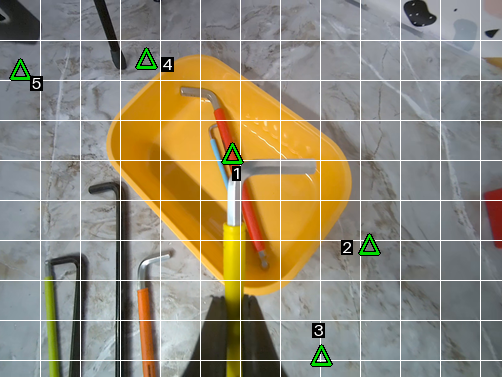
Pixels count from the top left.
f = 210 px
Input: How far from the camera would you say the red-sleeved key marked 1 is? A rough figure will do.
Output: Somewhere near 27cm.
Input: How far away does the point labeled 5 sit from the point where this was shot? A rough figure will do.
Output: Roughly 33cm.
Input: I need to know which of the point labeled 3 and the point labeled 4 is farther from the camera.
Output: the point labeled 4
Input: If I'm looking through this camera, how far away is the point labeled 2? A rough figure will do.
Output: It's about 25cm away.
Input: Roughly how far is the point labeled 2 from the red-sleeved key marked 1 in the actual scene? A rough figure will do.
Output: About 19cm.
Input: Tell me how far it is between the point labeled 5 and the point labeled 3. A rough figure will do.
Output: Approximately 59cm.
